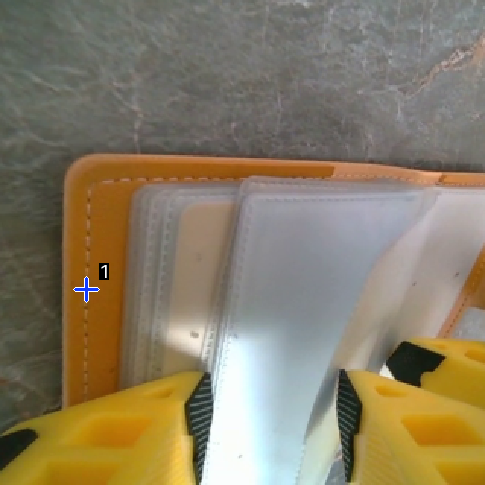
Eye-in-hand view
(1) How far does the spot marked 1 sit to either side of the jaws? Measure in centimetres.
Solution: left by 3.4 cm
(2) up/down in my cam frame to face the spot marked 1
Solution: up
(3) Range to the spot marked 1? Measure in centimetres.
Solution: approx. 7.4 cm
